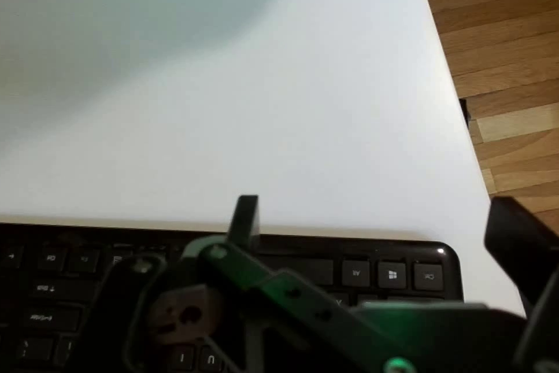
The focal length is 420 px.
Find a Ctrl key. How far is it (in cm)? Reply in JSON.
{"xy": [428, 277], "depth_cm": 27.8}
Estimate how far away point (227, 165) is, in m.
0.33
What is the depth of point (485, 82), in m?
1.06
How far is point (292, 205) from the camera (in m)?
0.31
